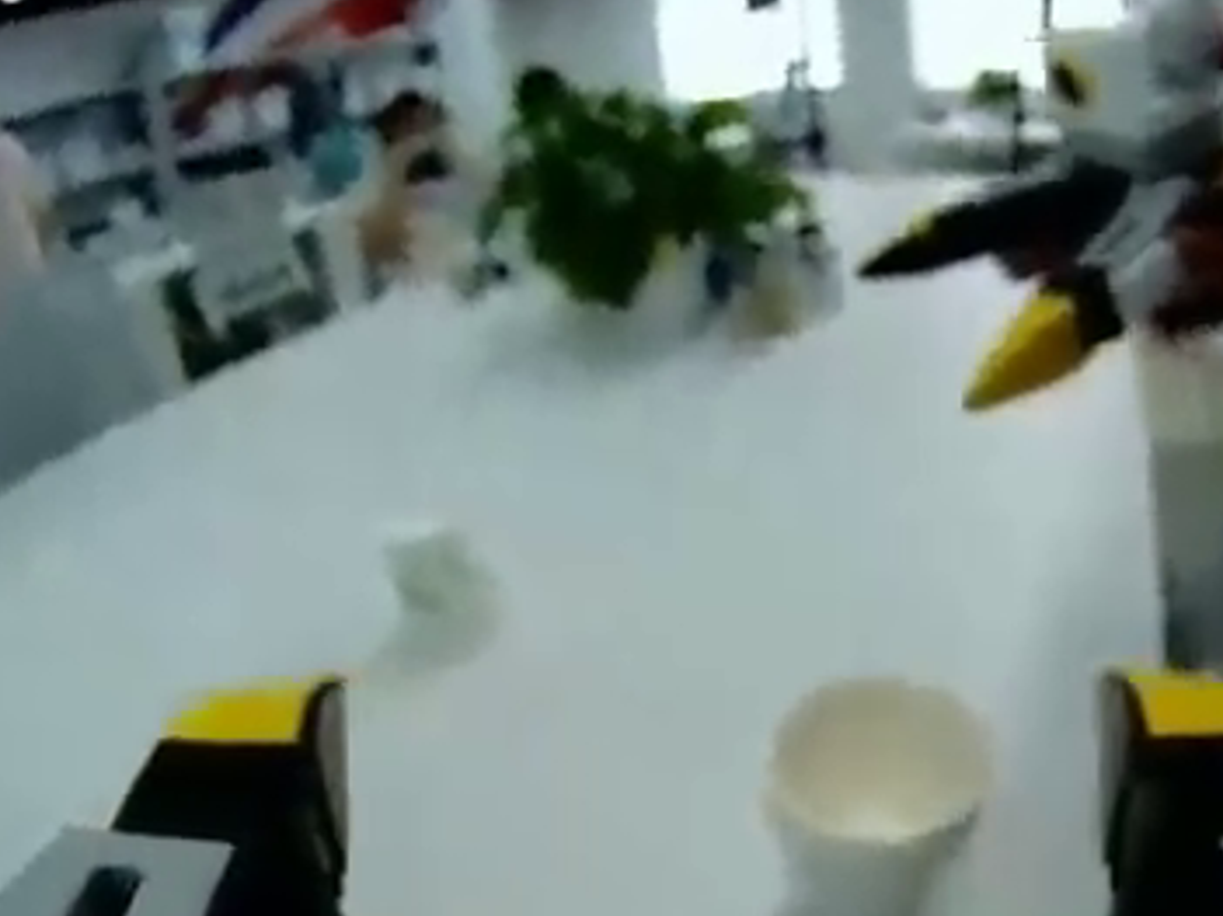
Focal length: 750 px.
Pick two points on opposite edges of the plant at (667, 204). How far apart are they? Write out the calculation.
Actual size ≈ 32.4 cm
Edge pixels: (504, 175), (775, 223)
Size in pixels = √((775 − 504)² + (223 − 175)²) = 275 px
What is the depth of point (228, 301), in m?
2.431
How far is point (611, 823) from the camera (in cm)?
30.1
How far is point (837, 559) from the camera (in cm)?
48.0
